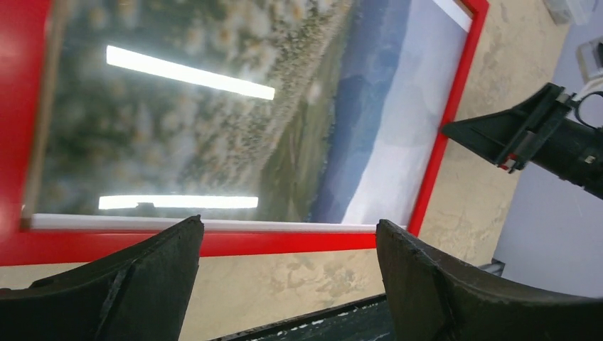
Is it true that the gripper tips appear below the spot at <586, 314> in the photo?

No.

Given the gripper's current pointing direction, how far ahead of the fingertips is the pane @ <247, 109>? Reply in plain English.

That'd be 12.4 cm.

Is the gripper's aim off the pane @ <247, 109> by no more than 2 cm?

no

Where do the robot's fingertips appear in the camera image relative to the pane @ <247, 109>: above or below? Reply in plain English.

In the camera image, the robot's fingertips are below the pane @ <247, 109>.

